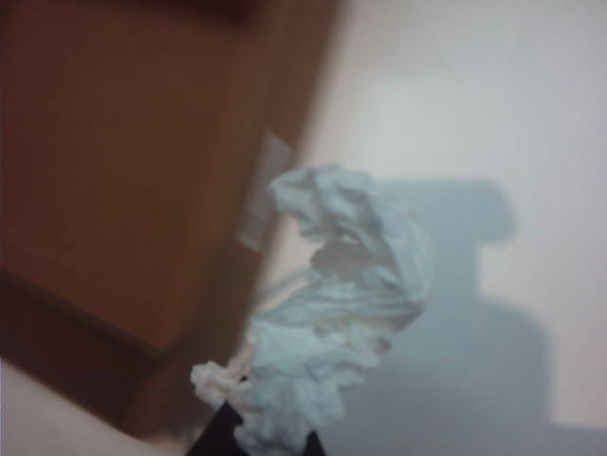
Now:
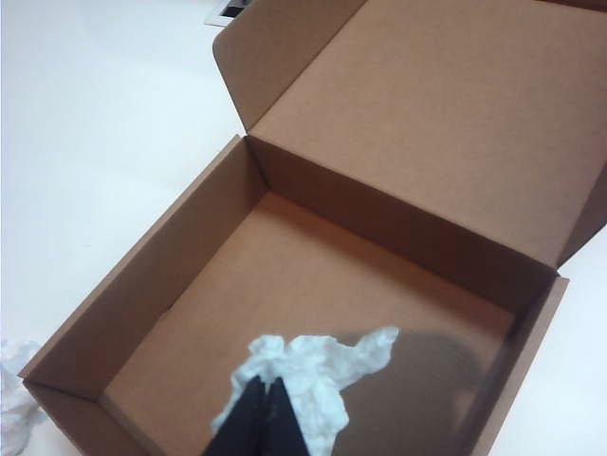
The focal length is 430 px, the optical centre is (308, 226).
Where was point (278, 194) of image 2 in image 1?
out of view
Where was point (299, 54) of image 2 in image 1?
out of view
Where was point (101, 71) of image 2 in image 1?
out of view
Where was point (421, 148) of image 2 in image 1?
out of view
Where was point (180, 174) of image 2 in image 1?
out of view
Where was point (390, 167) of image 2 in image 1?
out of view
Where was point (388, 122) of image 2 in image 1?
out of view
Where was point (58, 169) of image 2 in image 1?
out of view
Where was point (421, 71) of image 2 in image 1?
out of view
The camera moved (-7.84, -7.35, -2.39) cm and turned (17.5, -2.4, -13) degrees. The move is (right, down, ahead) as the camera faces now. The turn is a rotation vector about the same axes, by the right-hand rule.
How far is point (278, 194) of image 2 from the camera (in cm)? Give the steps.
Same point in image 1: out of view, so can't triangulate
Depth: about 32.2 cm
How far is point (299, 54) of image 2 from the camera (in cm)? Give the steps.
Same point in image 1: out of view, so can't triangulate
Depth: about 28.9 cm
